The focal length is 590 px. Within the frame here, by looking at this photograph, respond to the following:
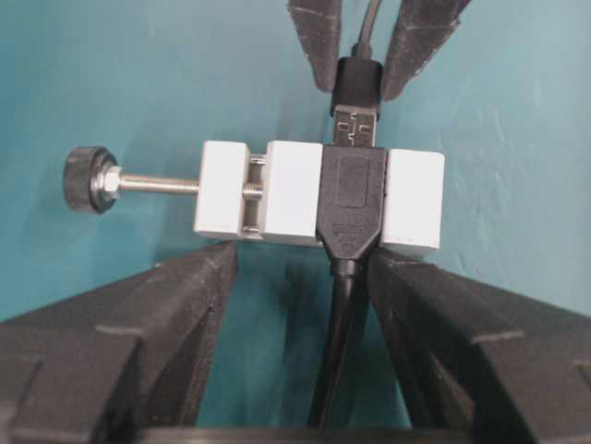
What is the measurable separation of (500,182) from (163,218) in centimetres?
10.6

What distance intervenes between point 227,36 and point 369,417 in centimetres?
13.6

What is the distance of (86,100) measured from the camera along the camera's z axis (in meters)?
0.201

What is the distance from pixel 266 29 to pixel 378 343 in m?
0.116

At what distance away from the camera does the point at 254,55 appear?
206 mm

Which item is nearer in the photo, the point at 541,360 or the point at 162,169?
the point at 541,360

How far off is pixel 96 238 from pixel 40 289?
0.074ft

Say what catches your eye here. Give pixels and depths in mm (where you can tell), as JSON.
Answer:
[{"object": "female connector", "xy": [352, 196], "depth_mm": 159}, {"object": "USB cable", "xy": [355, 105]}]

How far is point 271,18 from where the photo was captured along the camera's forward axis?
211 mm

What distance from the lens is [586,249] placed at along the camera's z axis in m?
0.174

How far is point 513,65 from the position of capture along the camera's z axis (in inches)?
7.84

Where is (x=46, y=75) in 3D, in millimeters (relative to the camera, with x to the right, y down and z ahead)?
(-83, -51, 205)

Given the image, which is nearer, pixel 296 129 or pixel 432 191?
pixel 432 191

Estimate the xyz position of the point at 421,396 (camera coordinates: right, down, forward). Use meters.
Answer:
(0.029, 0.038, 0.125)

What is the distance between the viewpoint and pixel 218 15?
213mm

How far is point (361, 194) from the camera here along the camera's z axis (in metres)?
0.159

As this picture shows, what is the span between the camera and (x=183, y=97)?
0.201m

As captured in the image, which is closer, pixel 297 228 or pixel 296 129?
pixel 297 228
